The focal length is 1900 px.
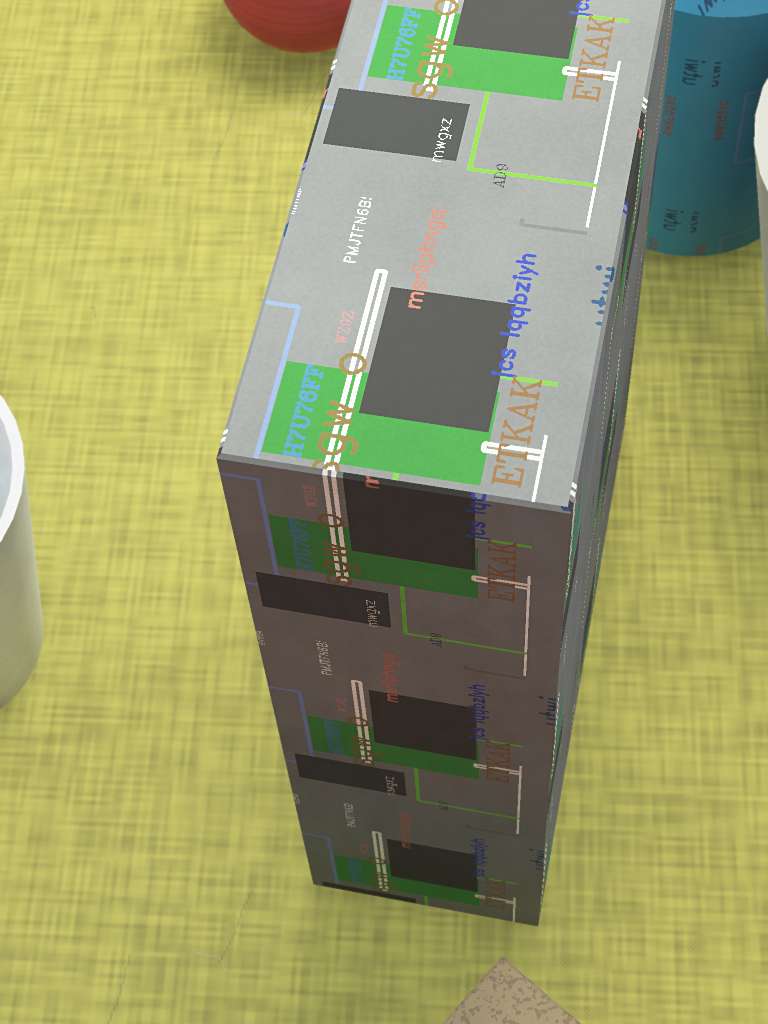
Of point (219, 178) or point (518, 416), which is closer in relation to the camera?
point (518, 416)

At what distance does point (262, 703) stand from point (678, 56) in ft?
0.735

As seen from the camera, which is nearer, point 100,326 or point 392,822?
point 392,822

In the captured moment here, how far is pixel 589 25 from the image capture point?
383 millimetres

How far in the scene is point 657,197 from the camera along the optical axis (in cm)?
60.6

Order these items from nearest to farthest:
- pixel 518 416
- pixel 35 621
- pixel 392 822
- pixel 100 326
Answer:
pixel 518 416 < pixel 392 822 < pixel 35 621 < pixel 100 326

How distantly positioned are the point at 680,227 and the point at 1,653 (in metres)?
0.256

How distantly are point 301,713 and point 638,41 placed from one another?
16.2cm

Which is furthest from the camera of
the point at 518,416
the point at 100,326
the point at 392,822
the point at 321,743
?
the point at 100,326

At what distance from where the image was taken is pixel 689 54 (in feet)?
1.800

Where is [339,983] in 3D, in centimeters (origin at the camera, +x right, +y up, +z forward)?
(-1.2, -12.8, 51.6)

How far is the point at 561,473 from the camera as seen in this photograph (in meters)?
0.330

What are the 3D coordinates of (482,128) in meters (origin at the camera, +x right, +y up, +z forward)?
(0.019, 0.075, 0.371)

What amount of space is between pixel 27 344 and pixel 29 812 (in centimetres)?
16.5

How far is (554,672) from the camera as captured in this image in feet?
1.253

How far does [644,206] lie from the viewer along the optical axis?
457 mm

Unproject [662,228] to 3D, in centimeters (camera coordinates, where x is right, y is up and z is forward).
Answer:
(9.0, 9.2, 61.8)

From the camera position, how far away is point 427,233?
1.175 feet

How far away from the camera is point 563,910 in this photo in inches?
20.60

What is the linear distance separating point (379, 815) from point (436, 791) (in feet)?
0.089

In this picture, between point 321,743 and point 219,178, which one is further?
point 219,178

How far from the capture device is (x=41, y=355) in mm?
626

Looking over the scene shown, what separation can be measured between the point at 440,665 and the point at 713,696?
0.608 feet
